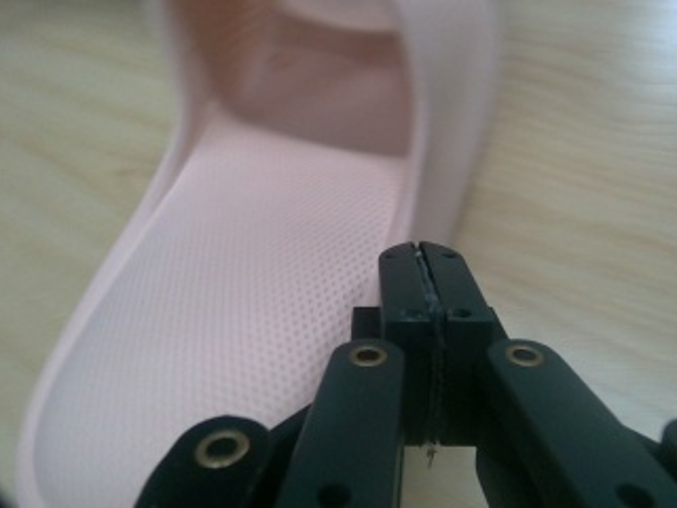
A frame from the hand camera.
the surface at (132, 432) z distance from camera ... 11.9 centimeters
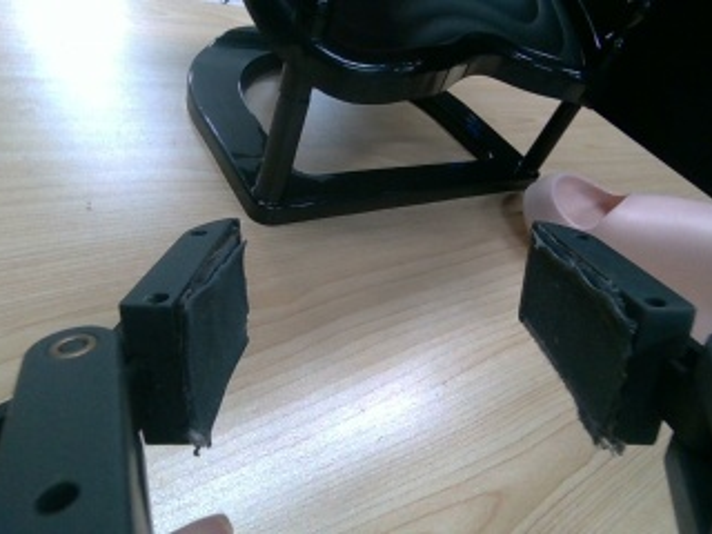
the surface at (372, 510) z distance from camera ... 18.5 centimeters
